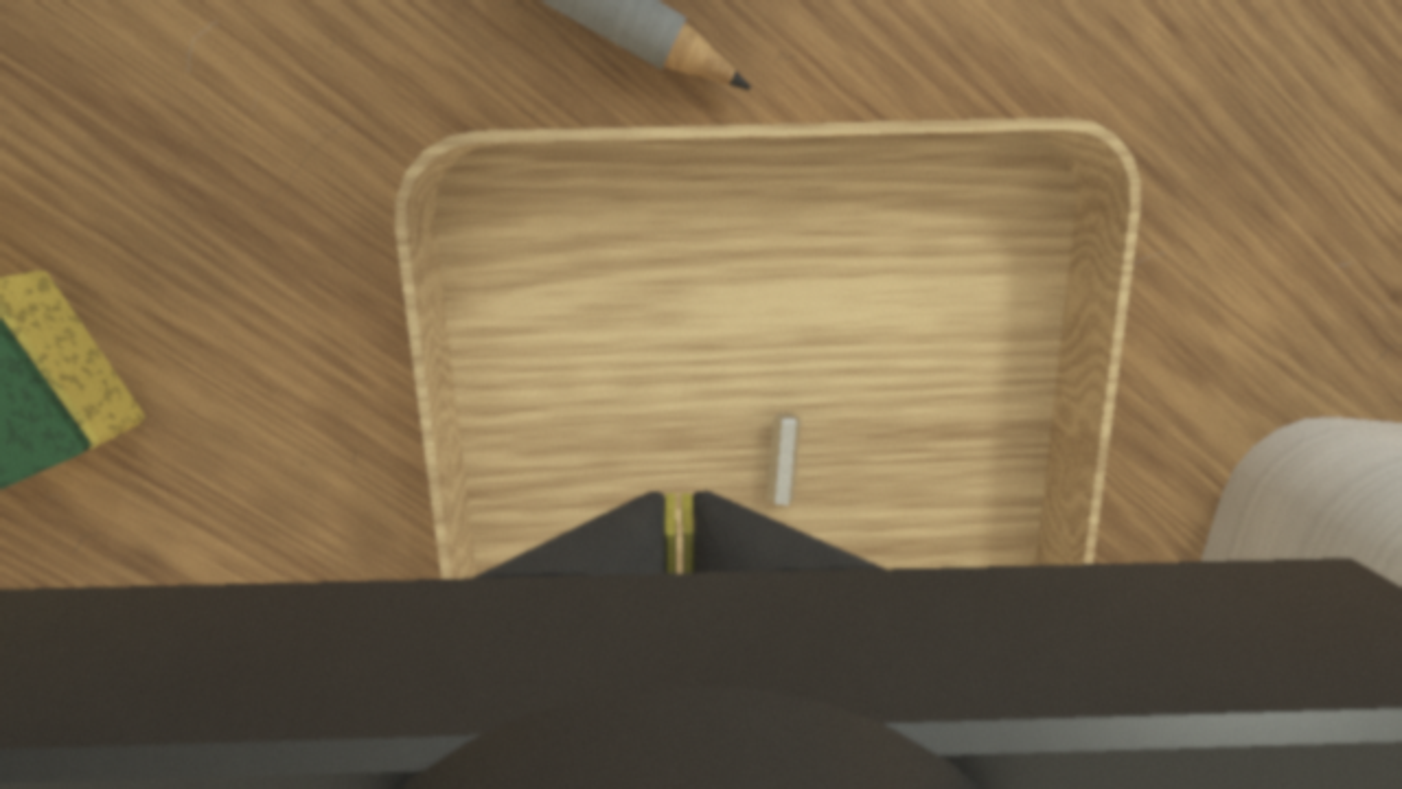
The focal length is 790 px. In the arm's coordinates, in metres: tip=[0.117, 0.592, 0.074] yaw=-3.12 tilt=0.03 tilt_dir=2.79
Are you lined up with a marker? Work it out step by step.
Marker: at (651, 36)
Where the gripper would land: (666, 374)
Gap right in the image: about -0.003 m
Gap up in the image: about 0.106 m
Image right, in the arm's axes = (cos(yaw), sin(yaw)) = (cos(-3.12), sin(-3.12)) = (-1.000, -0.022)
Image up, in the arm's axes = (-sin(yaw), cos(yaw)) = (0.022, -1.000)
Move = gap right * image right + gap up * image up = -0.003 * (-1.000, -0.022) + 0.106 * (0.022, -1.000) = (0.005, -0.106) m
Goal = tip + move = (0.117, 0.592) + (0.005, -0.106) = (0.122, 0.486) m
Length of the move = sqrt(0.005^2 + (-0.106)^2) = 0.106 m
Lined up (within 0.02 m)? 0.106 >= 0.02, so no
